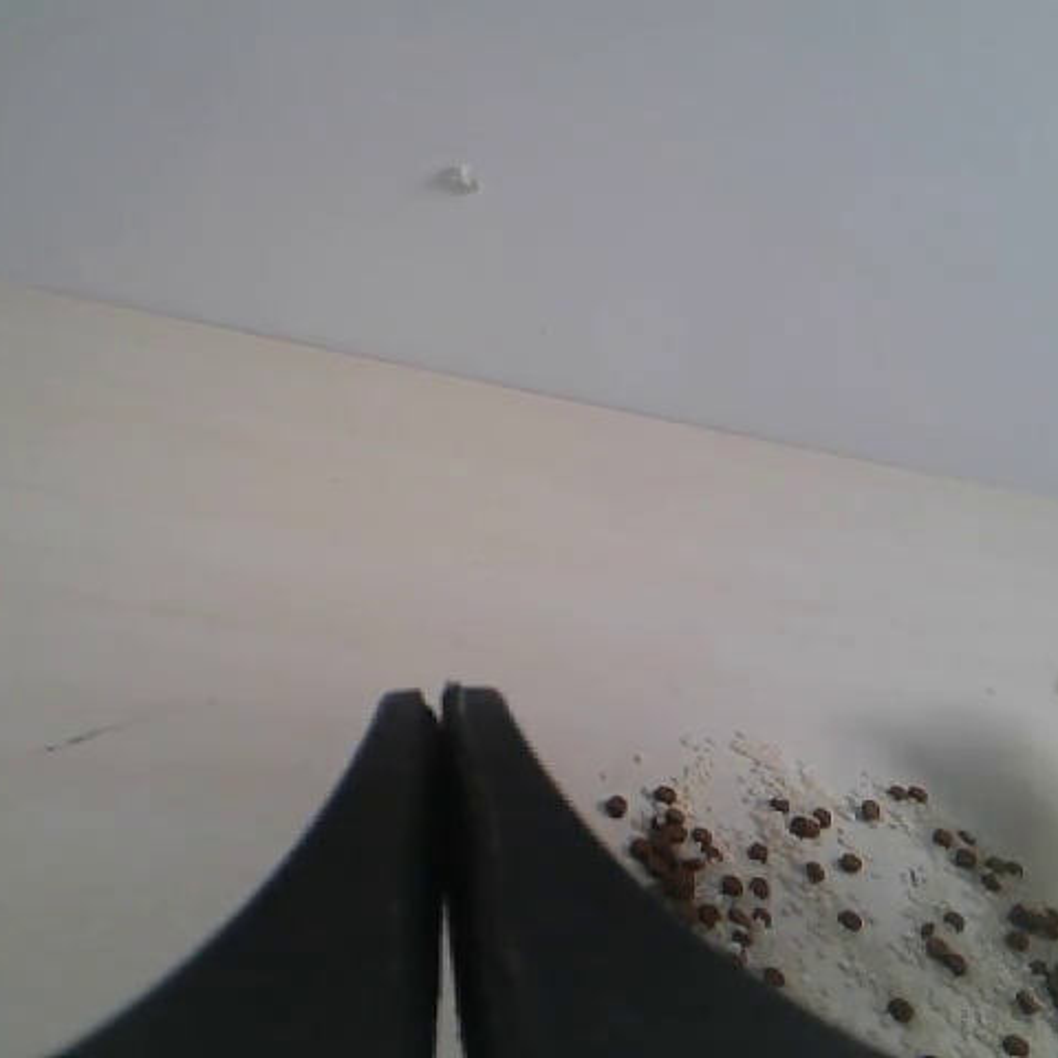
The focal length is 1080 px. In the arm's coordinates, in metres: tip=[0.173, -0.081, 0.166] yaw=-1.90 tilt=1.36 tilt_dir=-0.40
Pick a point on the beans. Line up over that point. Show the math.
Beans: pixel (847, 862)
Spot straight below the gripper: below the image
Gap right in the image ≈ 0.233 m
Gap up in the image ≈ 0.186 m
Image right, in the arm's axes = (cos(yaw), sin(yaw)) = (cos(-1.90), sin(-1.90)) = (-0.323, -0.946)
Image up, in the arm's axes = (-sin(yaw), cos(yaw)) = (0.946, -0.323)
Move = gap right · image right + gap up · image up = 0.233 · (-0.323, -0.946) + 0.186 · (0.946, -0.323) = (0.101, -0.280) m
Goal = tip + move = (0.173, -0.081) + (0.101, -0.280) = (0.274, -0.361) m
Distance to move = √(0.101² + (-0.280)²) = 0.298 m
Lined up already (within 0.02 m)? 0.298 ≥ 0.02, so no
